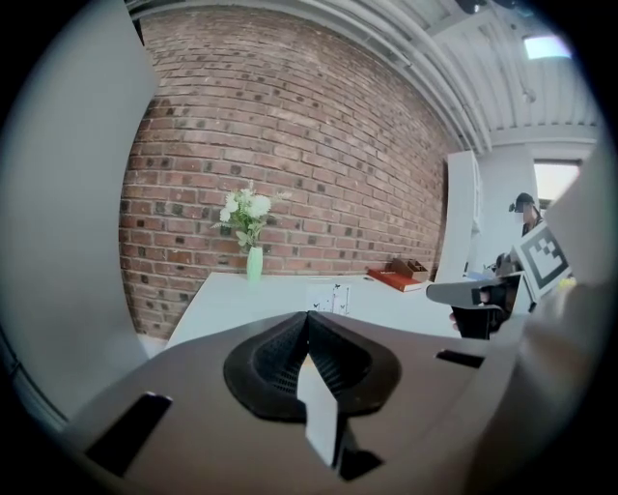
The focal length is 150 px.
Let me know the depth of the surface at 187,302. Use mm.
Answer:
Estimated at 482 mm.
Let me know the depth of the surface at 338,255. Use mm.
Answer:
Estimated at 709 mm.
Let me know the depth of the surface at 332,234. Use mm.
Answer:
Estimated at 677 mm.
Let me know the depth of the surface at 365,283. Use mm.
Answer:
Estimated at 652 mm.
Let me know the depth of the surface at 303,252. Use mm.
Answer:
Estimated at 638 mm.
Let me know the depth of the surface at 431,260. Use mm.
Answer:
Estimated at 1125 mm.
